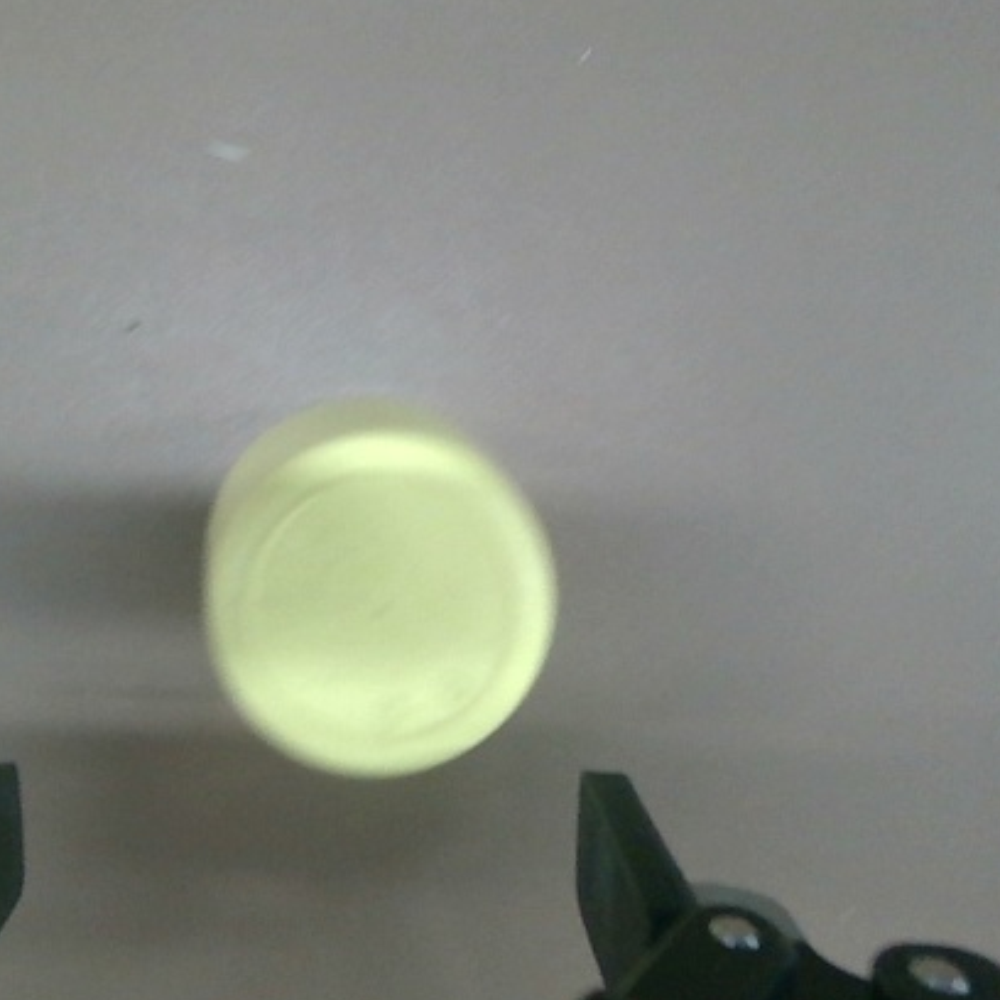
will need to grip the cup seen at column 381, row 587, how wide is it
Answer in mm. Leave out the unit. 58
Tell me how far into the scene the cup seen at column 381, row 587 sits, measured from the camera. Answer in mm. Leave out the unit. 152
